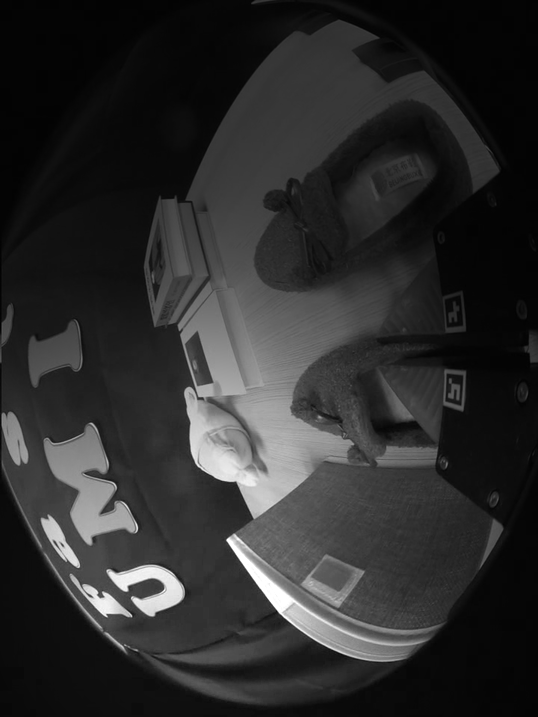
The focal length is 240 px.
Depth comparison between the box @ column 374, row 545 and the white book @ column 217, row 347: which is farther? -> the white book
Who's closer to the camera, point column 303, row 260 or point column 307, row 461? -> point column 303, row 260
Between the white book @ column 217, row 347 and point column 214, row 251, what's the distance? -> around 158 mm
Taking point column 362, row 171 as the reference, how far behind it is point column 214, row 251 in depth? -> around 256 mm
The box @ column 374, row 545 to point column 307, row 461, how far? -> around 220 mm
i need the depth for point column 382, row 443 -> around 131 mm
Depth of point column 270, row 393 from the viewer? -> around 359 mm
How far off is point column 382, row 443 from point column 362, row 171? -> around 171 mm
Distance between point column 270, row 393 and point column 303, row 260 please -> around 241 mm
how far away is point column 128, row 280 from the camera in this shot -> around 632 mm
